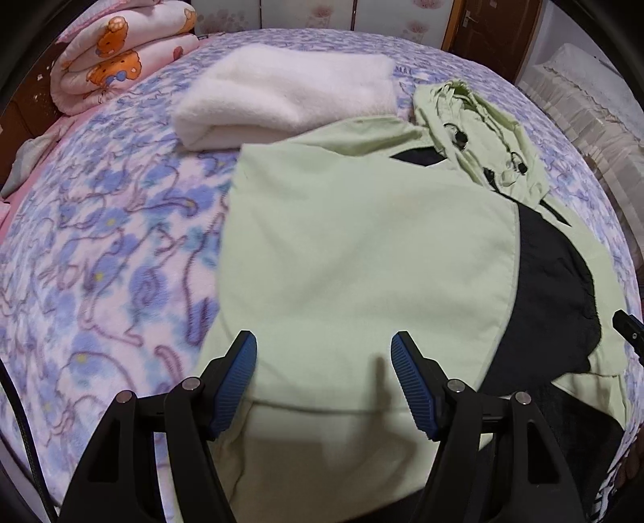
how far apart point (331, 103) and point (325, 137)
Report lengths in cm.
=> 5.0 cm
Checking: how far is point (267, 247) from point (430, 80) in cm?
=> 58.8 cm
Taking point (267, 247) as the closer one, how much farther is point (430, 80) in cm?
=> 24.7 cm
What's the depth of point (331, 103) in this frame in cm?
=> 21.5 cm
